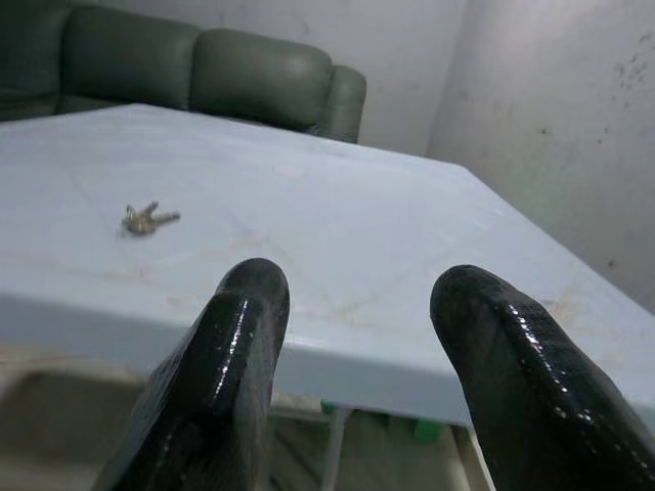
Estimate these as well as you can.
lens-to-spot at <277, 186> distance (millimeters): 535
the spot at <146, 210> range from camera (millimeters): 371
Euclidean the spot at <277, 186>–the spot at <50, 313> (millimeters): 334
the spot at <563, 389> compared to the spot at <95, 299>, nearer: spot at <563, 389>
